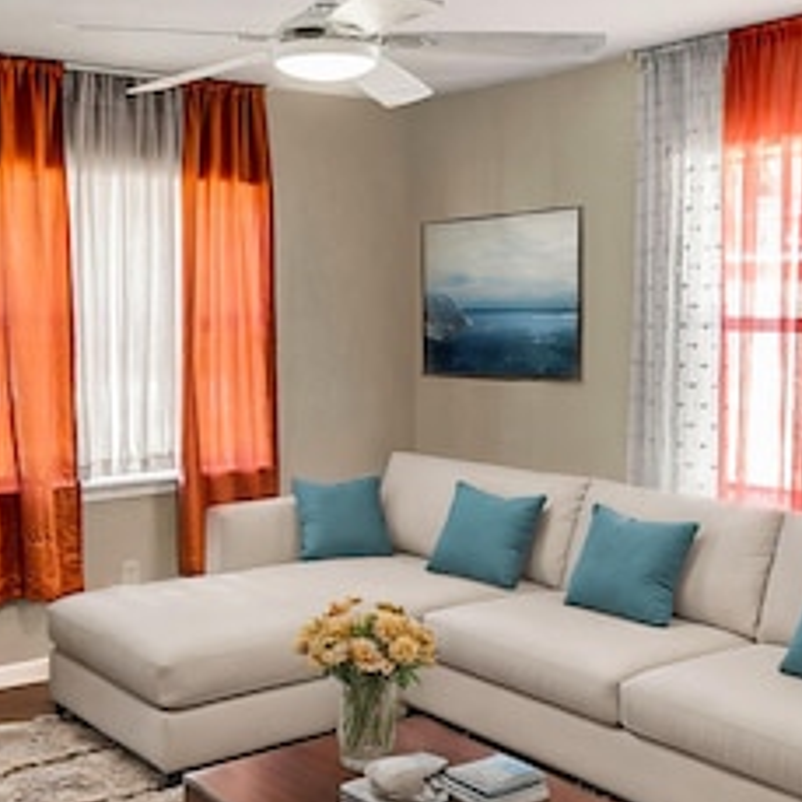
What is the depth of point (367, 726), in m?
3.014
